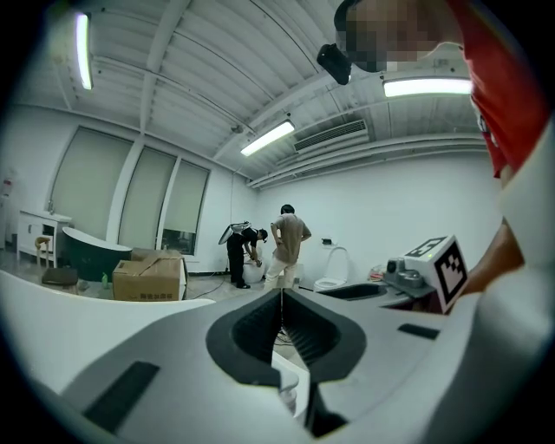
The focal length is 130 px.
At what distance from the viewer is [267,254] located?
3.17 m

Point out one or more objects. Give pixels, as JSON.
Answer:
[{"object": "bottle", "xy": [291, 393]}]

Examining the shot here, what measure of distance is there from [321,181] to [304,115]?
54.20 inches

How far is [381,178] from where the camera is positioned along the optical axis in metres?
1.93

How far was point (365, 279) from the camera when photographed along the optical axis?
6.070 feet

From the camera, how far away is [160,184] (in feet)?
6.99

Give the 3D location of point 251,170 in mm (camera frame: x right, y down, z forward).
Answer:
(-757, -1463, 3505)

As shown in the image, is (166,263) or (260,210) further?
(260,210)

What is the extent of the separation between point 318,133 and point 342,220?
1575mm

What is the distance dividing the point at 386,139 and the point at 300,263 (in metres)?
2.98

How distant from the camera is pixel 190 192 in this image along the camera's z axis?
2646 mm

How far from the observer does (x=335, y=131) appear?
1716 millimetres

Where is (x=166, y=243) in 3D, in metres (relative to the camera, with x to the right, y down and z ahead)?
(-2.348, 0.441, 2.216)

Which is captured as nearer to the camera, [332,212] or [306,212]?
[332,212]

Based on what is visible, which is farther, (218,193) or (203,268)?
(218,193)

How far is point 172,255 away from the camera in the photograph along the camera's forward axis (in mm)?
1309

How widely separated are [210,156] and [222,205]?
1.22 m

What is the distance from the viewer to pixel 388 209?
5.944ft
